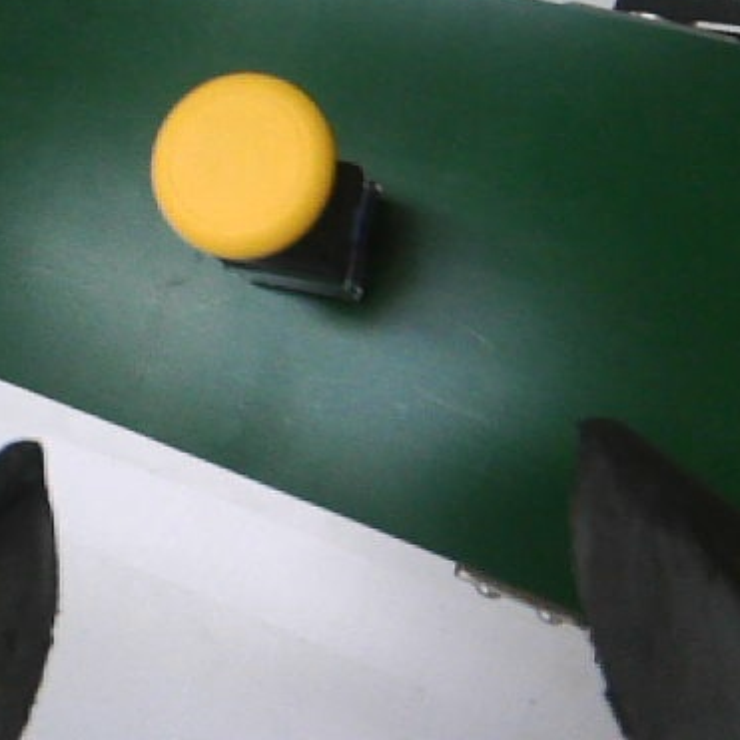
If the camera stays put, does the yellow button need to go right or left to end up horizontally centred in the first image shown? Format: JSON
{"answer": "right"}
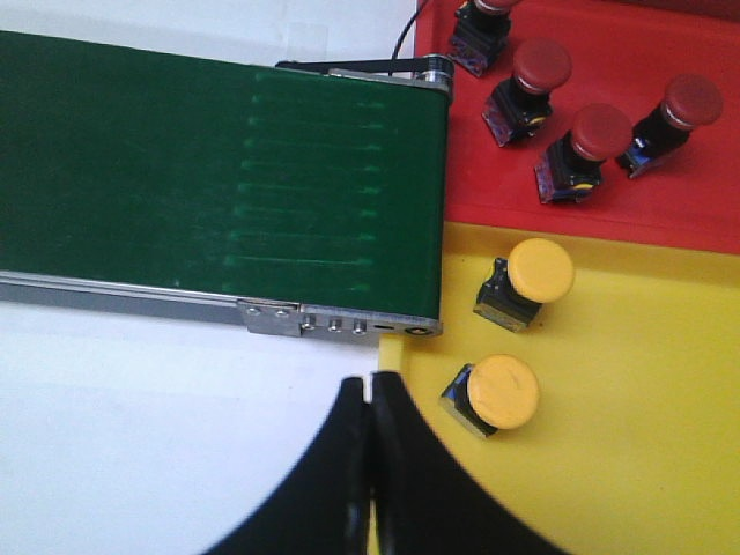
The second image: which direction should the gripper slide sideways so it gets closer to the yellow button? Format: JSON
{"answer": "right"}
